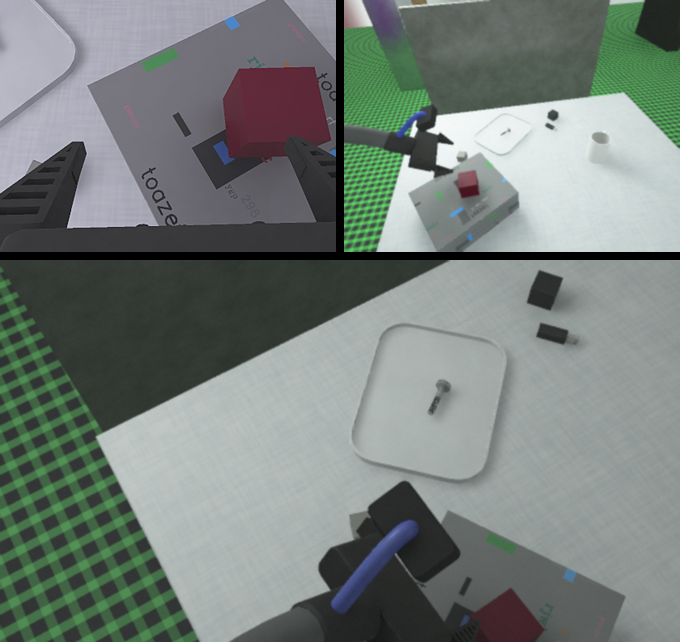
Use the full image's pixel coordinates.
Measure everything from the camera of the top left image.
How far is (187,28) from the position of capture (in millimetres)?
332

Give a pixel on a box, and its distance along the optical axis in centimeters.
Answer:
(190, 134), 20.4 centimeters

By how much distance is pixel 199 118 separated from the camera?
208mm

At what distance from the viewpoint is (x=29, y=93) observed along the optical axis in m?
0.299

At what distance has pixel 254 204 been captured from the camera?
0.621 ft

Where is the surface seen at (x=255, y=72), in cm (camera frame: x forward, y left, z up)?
(16.6, -5.6, 3.4)

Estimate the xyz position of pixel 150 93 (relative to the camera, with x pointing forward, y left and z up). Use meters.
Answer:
(0.214, 0.015, 0.027)

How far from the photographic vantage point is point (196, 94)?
8.44 inches

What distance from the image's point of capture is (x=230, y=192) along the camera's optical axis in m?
0.191

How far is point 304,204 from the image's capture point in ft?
0.622

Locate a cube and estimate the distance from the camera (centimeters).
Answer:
(273, 111), 15.9 centimeters

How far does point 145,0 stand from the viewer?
345mm
